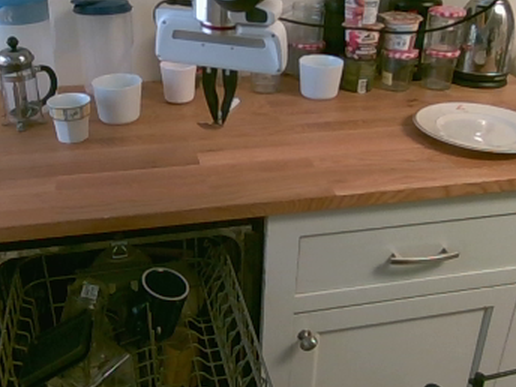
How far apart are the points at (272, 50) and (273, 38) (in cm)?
2.1
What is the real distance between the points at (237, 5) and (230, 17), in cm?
12.6
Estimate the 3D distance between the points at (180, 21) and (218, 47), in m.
0.068
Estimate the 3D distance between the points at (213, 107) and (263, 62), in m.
0.120
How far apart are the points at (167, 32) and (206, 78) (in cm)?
9.4
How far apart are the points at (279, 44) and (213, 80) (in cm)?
12.7
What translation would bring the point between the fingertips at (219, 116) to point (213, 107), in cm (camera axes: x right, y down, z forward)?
-1.0, -1.3, -1.9
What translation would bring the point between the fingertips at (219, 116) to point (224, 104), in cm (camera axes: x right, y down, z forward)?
0.7, -1.8, -2.7
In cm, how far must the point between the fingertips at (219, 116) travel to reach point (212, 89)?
5.5
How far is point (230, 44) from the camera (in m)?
0.898
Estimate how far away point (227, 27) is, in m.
0.878
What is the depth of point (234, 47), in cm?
89.8
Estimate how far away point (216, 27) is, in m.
0.877
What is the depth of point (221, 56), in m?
0.911
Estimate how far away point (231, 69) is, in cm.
92.5
